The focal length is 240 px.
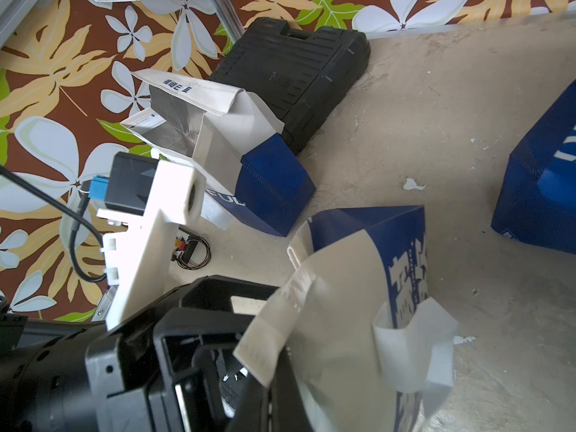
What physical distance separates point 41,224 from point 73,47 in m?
0.341

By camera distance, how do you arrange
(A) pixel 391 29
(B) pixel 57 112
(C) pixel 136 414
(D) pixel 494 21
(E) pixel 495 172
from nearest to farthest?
(C) pixel 136 414 < (E) pixel 495 172 < (B) pixel 57 112 < (D) pixel 494 21 < (A) pixel 391 29

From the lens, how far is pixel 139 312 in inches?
4.75

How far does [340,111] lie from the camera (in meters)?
0.538

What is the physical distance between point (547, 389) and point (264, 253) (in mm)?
396

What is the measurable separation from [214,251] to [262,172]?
0.839ft

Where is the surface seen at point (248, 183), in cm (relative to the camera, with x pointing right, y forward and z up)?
(-5.7, 33.9, 4.3)

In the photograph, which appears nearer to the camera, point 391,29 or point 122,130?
point 122,130

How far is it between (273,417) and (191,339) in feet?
0.163

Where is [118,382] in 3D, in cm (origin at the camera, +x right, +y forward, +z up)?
(-6.7, 9.0, -6.2)

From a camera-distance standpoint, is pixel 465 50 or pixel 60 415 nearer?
pixel 60 415

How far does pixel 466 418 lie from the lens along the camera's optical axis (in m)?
0.307

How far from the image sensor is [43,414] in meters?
0.103

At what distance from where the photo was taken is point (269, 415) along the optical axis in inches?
2.59

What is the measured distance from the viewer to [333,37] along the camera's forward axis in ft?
1.682

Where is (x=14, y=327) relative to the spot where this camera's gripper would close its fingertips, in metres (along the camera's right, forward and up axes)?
(-0.173, 0.049, -0.019)

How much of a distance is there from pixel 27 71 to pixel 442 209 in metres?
0.745

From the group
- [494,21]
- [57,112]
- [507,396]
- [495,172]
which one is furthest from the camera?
[494,21]

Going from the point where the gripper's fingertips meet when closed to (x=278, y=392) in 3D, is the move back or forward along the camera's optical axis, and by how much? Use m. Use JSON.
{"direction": "back", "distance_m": 0.027}

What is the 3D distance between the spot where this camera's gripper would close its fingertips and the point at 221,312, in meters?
0.028

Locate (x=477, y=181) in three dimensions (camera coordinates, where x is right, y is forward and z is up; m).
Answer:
(0.284, 0.396, 0.048)

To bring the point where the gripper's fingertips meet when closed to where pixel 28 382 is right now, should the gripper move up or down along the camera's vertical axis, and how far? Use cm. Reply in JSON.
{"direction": "down", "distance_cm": 2.7}

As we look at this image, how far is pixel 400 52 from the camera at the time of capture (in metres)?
0.538

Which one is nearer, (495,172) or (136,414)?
(136,414)

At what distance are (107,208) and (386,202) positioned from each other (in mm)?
406

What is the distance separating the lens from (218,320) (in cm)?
10.3

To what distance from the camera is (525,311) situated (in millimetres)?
325
